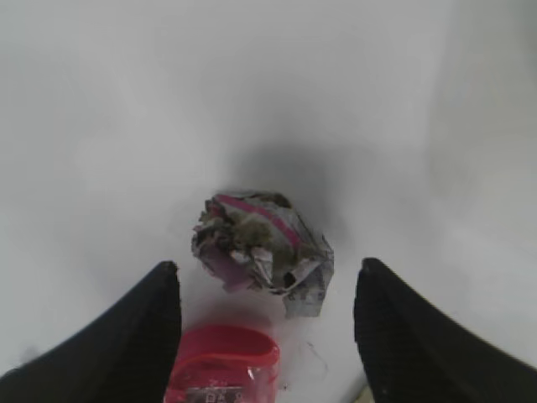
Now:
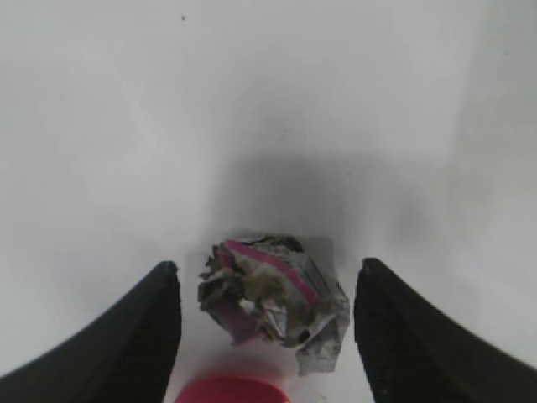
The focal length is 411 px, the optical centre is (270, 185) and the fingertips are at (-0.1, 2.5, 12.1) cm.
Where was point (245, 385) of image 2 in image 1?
[237, 330]
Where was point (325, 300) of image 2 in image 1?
[309, 246]
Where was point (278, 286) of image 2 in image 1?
[264, 232]
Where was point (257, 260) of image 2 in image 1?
[246, 211]
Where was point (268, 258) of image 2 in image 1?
[256, 210]
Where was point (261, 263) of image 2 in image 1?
[250, 213]
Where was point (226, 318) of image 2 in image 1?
[218, 265]
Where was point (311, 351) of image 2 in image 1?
[297, 296]
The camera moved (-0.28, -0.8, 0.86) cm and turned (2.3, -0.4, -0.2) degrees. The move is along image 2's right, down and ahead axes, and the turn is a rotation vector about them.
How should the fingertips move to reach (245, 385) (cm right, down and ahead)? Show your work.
Match in image 1: (237, 330)
Lens distortion: small
Corrected for the turn = (237, 330) rotated by (-2.3, 0.4, 0.2) degrees = (239, 349)
Disparity in y = 349 - 385 = -36 px
Pixels from centre = 349 - 185 = 164 px
Depth = (focal length * move down - pixels from centre * move ahead) / disparity = (411 * (-0.8) - 164 * 0.86) / (-36) = (-328.8 - 141.04) / (-36) = -469.84 / (-36) = 13.1 cm
Right of the camera = (x - centre x) * depth / focal length = (245 - 270) * 13.1 / 411 = -0.8 cm
Down from the camera = (y - centre y) * depth / focal length = (385 - 185) * 13.1 / 411 = 6.4 cm
From the fingertips = (right, down, depth) - fingertips = (-0.8, 6.4, 13.1) - (-0.1, 2.5, 12.1) = (-0.7, 3.9, 1.0) cm
If I closed now, would that point be between the fingertips? no
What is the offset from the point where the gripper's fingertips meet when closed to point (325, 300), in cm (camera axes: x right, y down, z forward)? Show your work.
Match in image 1: (309, 246)
Lens distortion: small
Corrected for the turn = (309, 246) rotated by (-2.3, 0.4, 0.2) degrees = (312, 263)
Disparity in y = 263 - 300 = -37 px
Pixels from centre = 263 - 185 = 78 px
Depth = (focal length * move down - pixels from centre * move ahead) / disparity = (411 * (-0.8) - 78 * 0.86) / (-37) = (-328.8 - 67.08) / (-37) = -395.88 / (-37) = 10.7 cm
Right of the camera = (x - centre x) * depth / focal length = (325 - 270) * 10.7 / 411 = 1.4 cm
Down from the camera = (y - centre y) * depth / focal length = (300 - 185) * 10.7 / 411 = 3.0 cm
From the fingertips = (right, down, depth) - fingertips = (1.4, 3.0, 10.7) - (-0.1, 2.5, 12.1) = (1.5, 0.5, -1.4) cm
If I closed now, would that point be between the fingertips? yes
